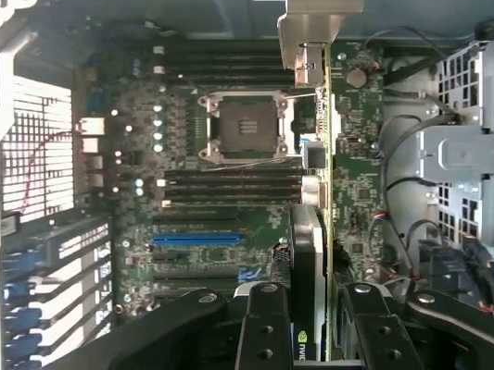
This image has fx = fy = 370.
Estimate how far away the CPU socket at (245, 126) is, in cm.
38.3
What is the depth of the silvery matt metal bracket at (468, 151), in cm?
32.2
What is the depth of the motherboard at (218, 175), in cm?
38.6
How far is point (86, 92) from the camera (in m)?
0.365
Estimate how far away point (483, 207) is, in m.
0.315
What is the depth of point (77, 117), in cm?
34.9
